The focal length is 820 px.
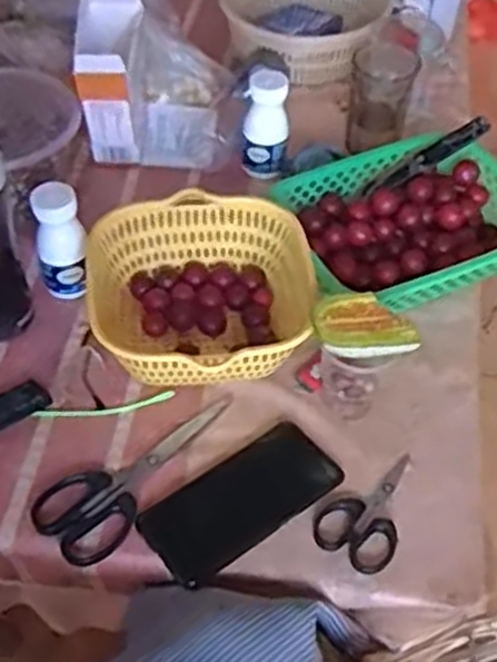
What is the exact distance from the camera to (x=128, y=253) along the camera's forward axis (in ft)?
2.578

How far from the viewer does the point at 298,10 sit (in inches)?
43.86

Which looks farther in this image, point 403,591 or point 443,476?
point 443,476

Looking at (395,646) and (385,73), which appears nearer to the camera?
(395,646)

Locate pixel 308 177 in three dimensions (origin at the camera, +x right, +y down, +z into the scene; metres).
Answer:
(0.060, -0.153, 0.842)

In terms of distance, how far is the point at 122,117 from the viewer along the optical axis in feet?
2.854

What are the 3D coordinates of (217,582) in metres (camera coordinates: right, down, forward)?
(-0.023, 0.189, 0.609)

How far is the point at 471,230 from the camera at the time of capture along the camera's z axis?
830mm

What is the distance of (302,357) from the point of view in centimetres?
74.7

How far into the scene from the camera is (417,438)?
2.323ft

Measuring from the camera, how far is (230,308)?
2.567 feet

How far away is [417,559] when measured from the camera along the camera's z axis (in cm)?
63.3

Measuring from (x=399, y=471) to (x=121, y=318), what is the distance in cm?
28.7

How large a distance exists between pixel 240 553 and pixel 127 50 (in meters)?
0.520

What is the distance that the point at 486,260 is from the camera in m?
0.771

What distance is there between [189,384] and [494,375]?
74.3cm

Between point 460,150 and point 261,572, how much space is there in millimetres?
492

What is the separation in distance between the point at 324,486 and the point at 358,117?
46.1 cm

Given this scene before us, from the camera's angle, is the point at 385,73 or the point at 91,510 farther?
the point at 385,73

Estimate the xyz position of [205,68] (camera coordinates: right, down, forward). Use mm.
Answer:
(-53, -318, 1026)

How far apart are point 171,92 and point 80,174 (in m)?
0.154

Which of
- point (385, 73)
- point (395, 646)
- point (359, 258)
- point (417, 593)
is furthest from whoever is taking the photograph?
point (385, 73)

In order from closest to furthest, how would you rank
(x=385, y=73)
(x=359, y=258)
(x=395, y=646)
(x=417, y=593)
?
(x=417, y=593) → (x=395, y=646) → (x=359, y=258) → (x=385, y=73)
